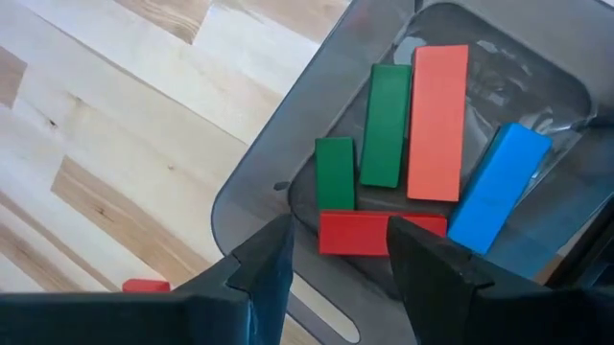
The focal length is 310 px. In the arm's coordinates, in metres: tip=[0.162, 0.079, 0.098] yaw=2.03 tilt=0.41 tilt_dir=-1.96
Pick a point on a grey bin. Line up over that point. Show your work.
Grey bin: pixel (540, 41)
Where the gripper would land: (369, 194)
Error right in the image ≈ 0.098 m
Error up in the image ≈ 0.093 m
Image right, in the arm's axes = (cos(yaw), sin(yaw)) = (cos(2.03), sin(2.03)) = (-0.443, 0.896)
Image up, in the arm's axes = (-sin(yaw), cos(yaw)) = (-0.896, -0.443)
Move = error right × image right + error up × image up = 0.098 × (-0.443, 0.896) + 0.093 × (-0.896, -0.443) = (-0.127, 0.047) m
Target = tip + move = (0.162, 0.079) + (-0.127, 0.047) = (0.035, 0.126) m
Distance to move = √((-0.127)² + 0.047²) = 0.135 m
Lined up before moving (within 0.02 m)? 0.135 ≥ 0.02, so no
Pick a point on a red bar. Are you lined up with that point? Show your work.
Red bar: pixel (439, 63)
Where the gripper would land: (369, 194)
Error right in the image ≈ 0.040 m
Error up in the image ≈ 0.078 m
Image right, in the arm's axes = (cos(yaw), sin(yaw)) = (cos(2.03), sin(2.03)) = (-0.443, 0.896)
Image up, in the arm's axes = (-sin(yaw), cos(yaw)) = (-0.896, -0.443)
Move = error right × image right + error up × image up = 0.040 × (-0.443, 0.896) + 0.078 × (-0.896, -0.443) = (-0.088, 0.001) m
Target = tip + move = (0.162, 0.079) + (-0.088, 0.001) = (0.074, 0.080) m
Distance to move = √((-0.088)² + 0.001²) = 0.088 m
Lined up (within 0.02 m)? 0.088 ≥ 0.02, so no
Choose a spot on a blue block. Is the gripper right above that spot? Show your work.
Blue block: pixel (519, 148)
Where the gripper would land: (369, 194)
Error right in the image ≈ 0.083 m
Error up in the image ≈ 0.029 m
Image right, in the arm's axes = (cos(yaw), sin(yaw)) = (cos(2.03), sin(2.03)) = (-0.443, 0.896)
Image up, in the arm's axes = (-sin(yaw), cos(yaw)) = (-0.896, -0.443)
Move = error right × image right + error up × image up = 0.083 × (-0.443, 0.896) + 0.029 × (-0.896, -0.443) = (-0.063, 0.062) m
Target = tip + move = (0.162, 0.079) + (-0.063, 0.062) = (0.099, 0.141) m
Distance to move = √((-0.063)² + 0.062²) = 0.088 m
Lined up (within 0.02 m)? 0.088 ≥ 0.02, so no
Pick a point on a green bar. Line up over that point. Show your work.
Green bar: pixel (390, 77)
Where the gripper would land: (369, 194)
Error right in the image ≈ 0.013 m
Error up in the image ≈ 0.073 m
Image right, in the arm's axes = (cos(yaw), sin(yaw)) = (cos(2.03), sin(2.03)) = (-0.443, 0.896)
Image up, in the arm's axes = (-sin(yaw), cos(yaw)) = (-0.896, -0.443)
Move = error right × image right + error up × image up = 0.013 × (-0.443, 0.896) + 0.073 × (-0.896, -0.443) = (-0.071, -0.021) m
Target = tip + move = (0.162, 0.079) + (-0.071, -0.021) = (0.091, 0.058) m
Distance to move = √((-0.071)² + (-0.021)²) = 0.074 m
Lined up before moving (within 0.02 m)? 0.074 ≥ 0.02, so no
